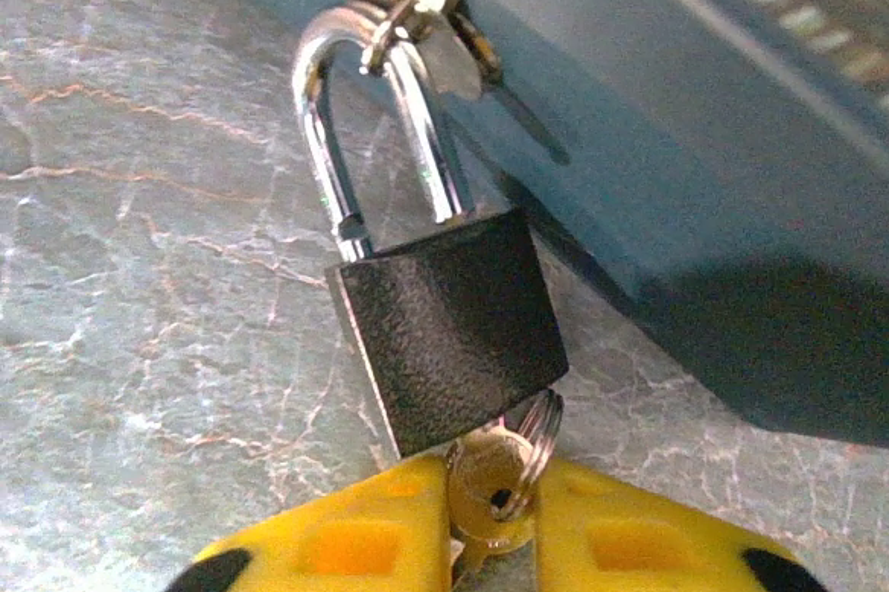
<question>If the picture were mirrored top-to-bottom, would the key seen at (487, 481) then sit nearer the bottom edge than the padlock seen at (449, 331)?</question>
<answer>no</answer>
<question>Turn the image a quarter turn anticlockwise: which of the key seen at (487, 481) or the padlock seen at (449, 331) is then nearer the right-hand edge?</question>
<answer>the key</answer>
